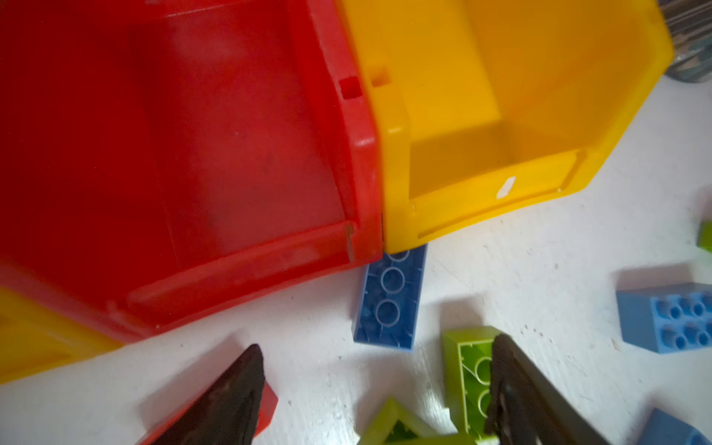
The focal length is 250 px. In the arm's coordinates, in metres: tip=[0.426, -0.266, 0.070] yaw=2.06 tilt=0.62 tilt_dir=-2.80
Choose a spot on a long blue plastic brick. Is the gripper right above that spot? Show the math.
Long blue plastic brick: at (388, 304)
Where the gripper would land: (345, 323)
Offset right in the picture ≈ 0.023 m
Offset up in the picture ≈ 0.013 m
Picture right, in the arm's axes = (cos(yaw), sin(yaw)) = (cos(2.06), sin(2.06)) = (-0.470, 0.883)
Picture up, in the arm's axes = (-sin(yaw), cos(yaw)) = (-0.883, -0.470)
Move = offset right · picture right + offset up · picture up = 0.023 · (-0.470, 0.883) + 0.013 · (-0.883, -0.470) = (-0.022, 0.014) m
Target = tip + move = (0.426, -0.266) + (-0.022, 0.014) = (0.404, -0.252) m
Distance to move = √((-0.022)² + 0.014²) = 0.026 m
Lined up (within 0.02 m)? 0.026 ≥ 0.02, so no
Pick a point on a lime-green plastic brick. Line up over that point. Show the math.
Lime-green plastic brick: at (468, 370)
Where the gripper would land: (345, 323)
Offset right in the picture ≈ 0.067 m
Offset up in the picture ≈ -0.021 m
Picture right, in the arm's axes = (cos(yaw), sin(yaw)) = (cos(2.06), sin(2.06)) = (-0.470, 0.883)
Picture up, in the arm's axes = (-sin(yaw), cos(yaw)) = (-0.883, -0.470)
Move = offset right · picture right + offset up · picture up = 0.067 · (-0.470, 0.883) + (-0.021) · (-0.883, -0.470) = (-0.013, 0.069) m
Target = tip + move = (0.426, -0.266) + (-0.013, 0.069) = (0.413, -0.197) m
Distance to move = √((-0.013)² + 0.069²) = 0.070 m
Lined up already (within 0.02 m)? 0.070 ≥ 0.02, so no
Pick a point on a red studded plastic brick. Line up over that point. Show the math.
Red studded plastic brick: at (272, 402)
Where the gripper would land: (345, 323)
Offset right in the picture ≈ -0.040 m
Offset up in the picture ≈ -0.037 m
Picture right, in the arm's axes = (cos(yaw), sin(yaw)) = (cos(2.06), sin(2.06)) = (-0.470, 0.883)
Picture up, in the arm's axes = (-sin(yaw), cos(yaw)) = (-0.883, -0.470)
Move = offset right · picture right + offset up · picture up = -0.040 · (-0.470, 0.883) + (-0.037) · (-0.883, -0.470) = (0.051, -0.018) m
Target = tip + move = (0.426, -0.266) + (0.051, -0.018) = (0.477, -0.284) m
Distance to move = √(0.051² + (-0.018)²) = 0.054 m
Lined up already (within 0.02 m)? 0.054 ≥ 0.02, so no
